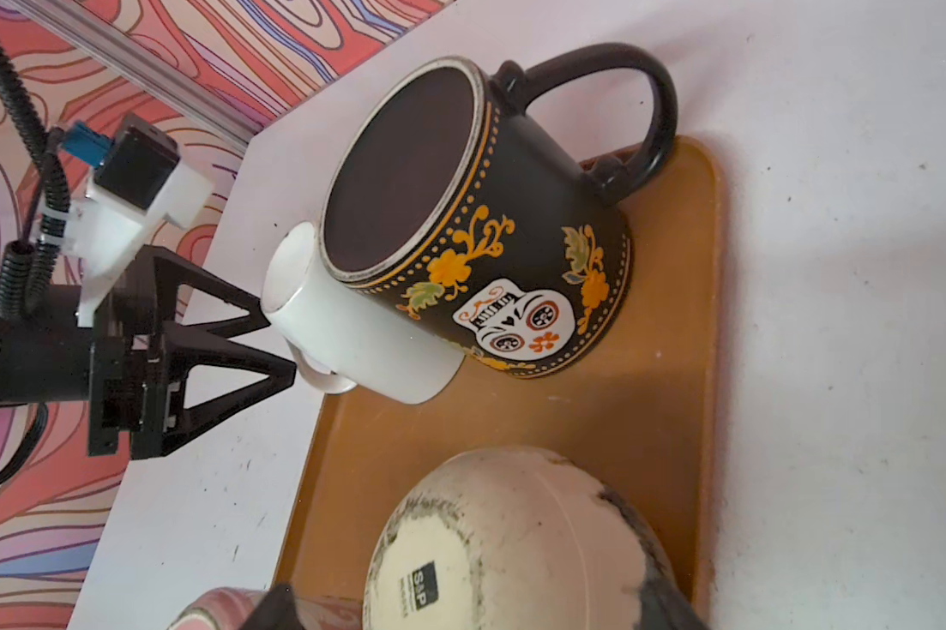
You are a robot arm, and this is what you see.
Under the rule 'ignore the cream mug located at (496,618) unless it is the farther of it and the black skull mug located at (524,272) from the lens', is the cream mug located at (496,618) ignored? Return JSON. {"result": "yes"}
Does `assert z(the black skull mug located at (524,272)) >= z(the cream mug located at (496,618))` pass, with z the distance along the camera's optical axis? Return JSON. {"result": "yes"}
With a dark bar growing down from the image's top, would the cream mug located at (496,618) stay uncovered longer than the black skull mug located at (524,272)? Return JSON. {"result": "yes"}
